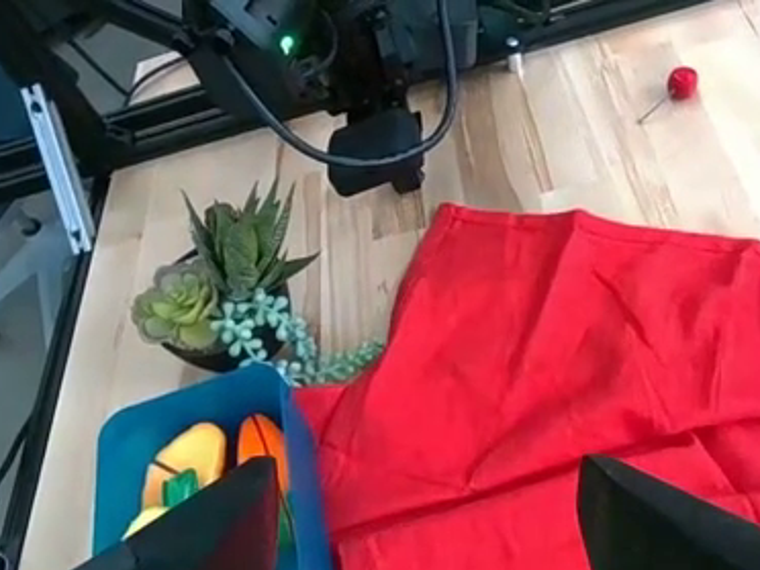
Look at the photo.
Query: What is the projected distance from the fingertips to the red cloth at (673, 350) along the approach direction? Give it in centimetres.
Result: About 28.6 centimeters.
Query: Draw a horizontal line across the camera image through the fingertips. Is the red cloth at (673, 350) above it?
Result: Yes.
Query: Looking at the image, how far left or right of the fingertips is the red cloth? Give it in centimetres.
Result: Right 17.0 centimeters.
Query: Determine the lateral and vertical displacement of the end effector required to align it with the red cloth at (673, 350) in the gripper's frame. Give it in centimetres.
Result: Right 17.0 centimeters, down 7.6 centimeters.
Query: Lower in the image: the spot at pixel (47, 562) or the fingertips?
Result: The spot at pixel (47, 562).
